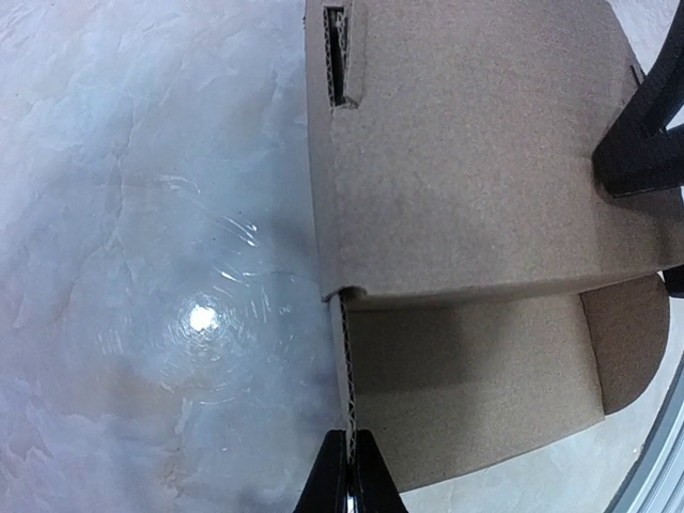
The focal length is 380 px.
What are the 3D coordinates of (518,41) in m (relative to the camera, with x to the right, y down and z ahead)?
(0.046, -0.057, 0.081)

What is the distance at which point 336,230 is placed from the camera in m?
0.067

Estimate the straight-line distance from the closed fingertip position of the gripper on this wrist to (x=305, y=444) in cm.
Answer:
3.1

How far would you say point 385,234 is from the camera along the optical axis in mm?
67

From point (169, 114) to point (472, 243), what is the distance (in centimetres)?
12.2

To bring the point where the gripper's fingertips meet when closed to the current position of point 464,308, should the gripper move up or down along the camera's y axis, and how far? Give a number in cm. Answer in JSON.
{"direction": "up", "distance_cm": 3.3}

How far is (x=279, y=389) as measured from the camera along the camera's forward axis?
0.120 m

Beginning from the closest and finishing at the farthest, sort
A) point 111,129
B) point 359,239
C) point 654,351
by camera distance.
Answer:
point 359,239, point 654,351, point 111,129

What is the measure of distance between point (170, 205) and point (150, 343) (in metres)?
0.049

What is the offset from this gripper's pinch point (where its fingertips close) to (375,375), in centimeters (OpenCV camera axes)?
(0.9, -1.4, 1.9)

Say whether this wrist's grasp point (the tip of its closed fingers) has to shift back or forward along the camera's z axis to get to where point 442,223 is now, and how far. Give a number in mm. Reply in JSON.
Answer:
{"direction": "back", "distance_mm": 25}

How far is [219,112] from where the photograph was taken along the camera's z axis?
132 mm

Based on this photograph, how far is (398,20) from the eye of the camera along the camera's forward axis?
0.248 feet

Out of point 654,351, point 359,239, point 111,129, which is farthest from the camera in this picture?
point 111,129

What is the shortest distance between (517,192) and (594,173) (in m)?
0.027

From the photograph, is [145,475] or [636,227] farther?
[145,475]

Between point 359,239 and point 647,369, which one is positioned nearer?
point 359,239

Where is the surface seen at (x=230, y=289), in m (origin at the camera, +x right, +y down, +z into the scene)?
(-0.038, 0.011, 0.123)

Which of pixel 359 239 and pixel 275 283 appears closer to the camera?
pixel 359 239

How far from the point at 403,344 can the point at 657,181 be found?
0.088 meters

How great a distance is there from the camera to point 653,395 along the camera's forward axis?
0.140 metres

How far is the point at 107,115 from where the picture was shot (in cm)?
12.6

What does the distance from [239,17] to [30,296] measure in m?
0.146

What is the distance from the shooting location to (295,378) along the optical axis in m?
0.121

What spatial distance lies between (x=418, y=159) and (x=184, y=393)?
0.105m

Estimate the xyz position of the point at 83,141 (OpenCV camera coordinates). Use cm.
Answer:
(-10.5, -4.7, 12.3)

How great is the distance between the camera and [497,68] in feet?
0.255
